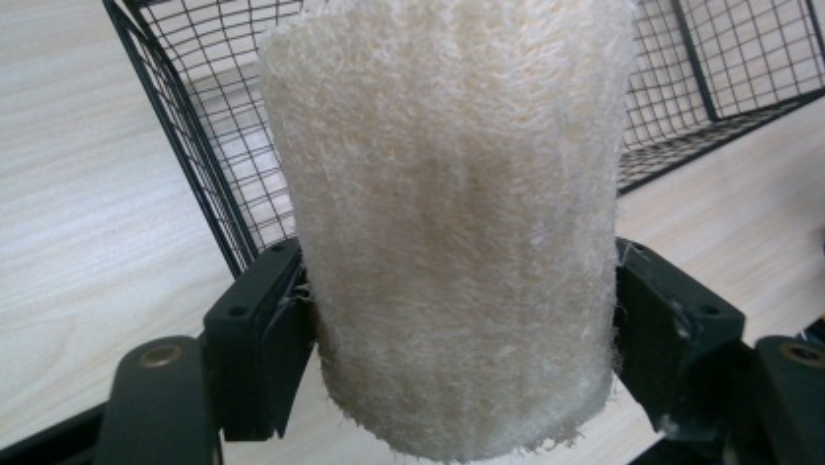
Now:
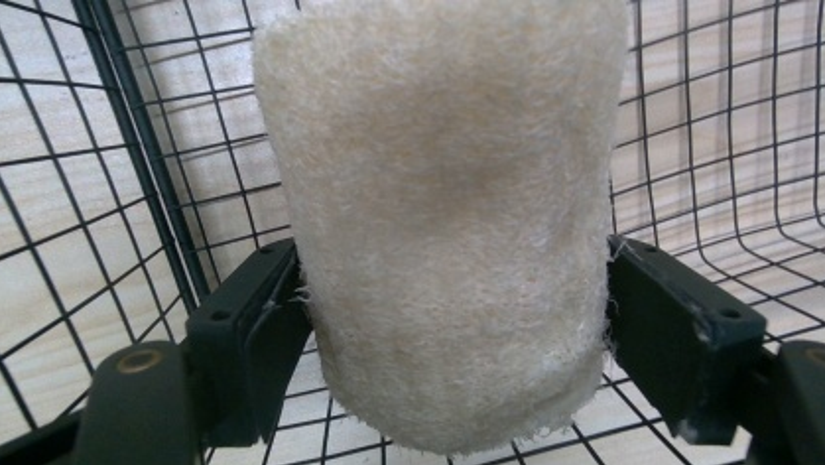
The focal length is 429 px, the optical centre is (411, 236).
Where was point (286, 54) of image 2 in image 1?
on the gripper
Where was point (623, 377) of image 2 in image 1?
hidden
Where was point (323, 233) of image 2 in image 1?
on the gripper
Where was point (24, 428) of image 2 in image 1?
hidden
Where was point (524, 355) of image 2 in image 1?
moved
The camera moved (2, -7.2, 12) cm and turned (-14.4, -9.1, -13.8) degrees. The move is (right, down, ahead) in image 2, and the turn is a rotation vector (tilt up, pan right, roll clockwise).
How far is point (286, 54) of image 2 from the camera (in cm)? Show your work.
Same point in image 1: it moves with the camera, so can't triangulate
Depth ≈ 5.5 cm
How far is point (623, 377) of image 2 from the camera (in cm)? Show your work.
Same point in image 1: hidden, so can't triangulate
Depth ≈ 15.0 cm
